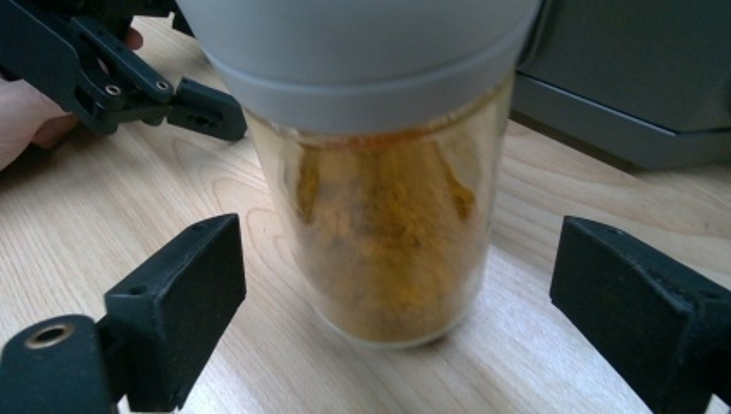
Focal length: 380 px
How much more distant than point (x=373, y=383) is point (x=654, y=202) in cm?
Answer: 2.5 centimetres
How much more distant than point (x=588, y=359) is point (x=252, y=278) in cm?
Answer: 2.6 centimetres
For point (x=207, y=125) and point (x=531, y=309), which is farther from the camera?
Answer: Point (x=207, y=125)
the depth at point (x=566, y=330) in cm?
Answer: 10.9 centimetres
